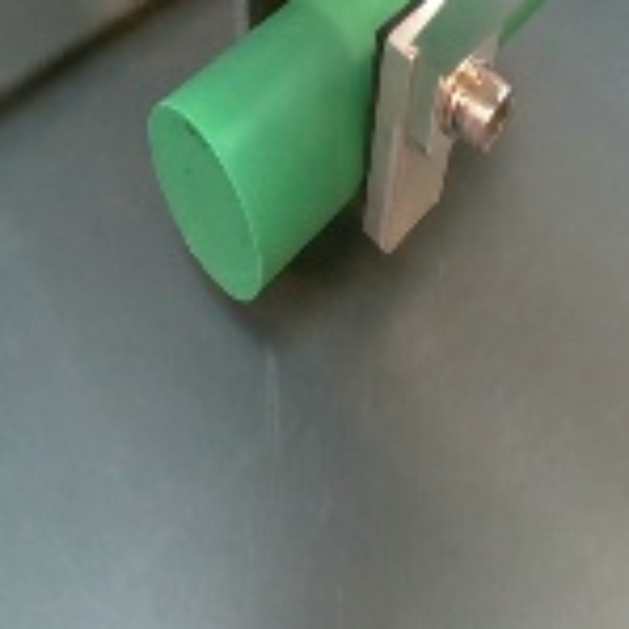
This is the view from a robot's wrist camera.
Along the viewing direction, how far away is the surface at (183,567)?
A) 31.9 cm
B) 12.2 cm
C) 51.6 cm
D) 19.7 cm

B

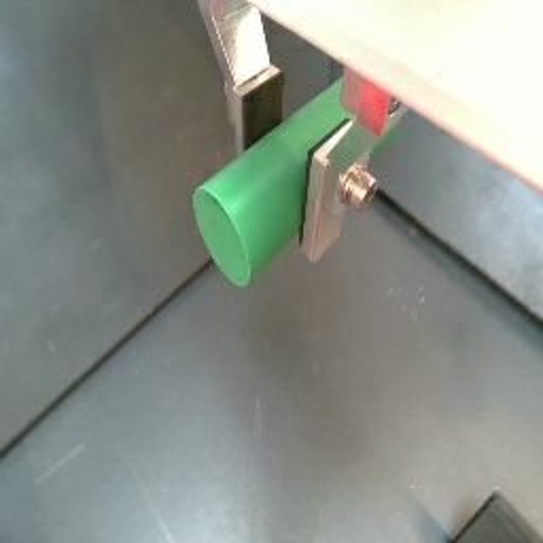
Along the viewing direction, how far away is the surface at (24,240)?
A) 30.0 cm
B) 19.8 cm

B

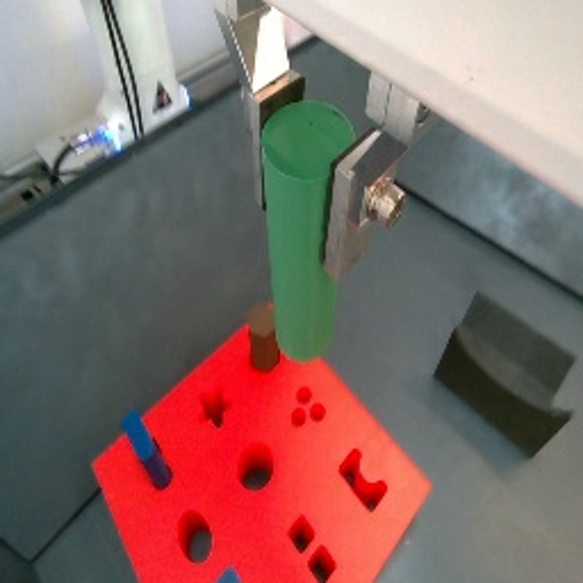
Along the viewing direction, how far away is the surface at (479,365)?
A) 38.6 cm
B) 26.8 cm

A

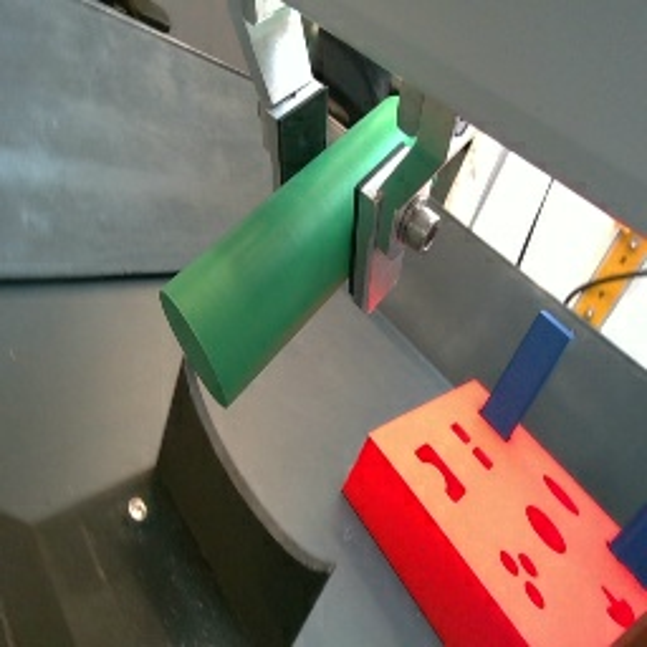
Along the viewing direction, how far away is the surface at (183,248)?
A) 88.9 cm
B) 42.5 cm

B

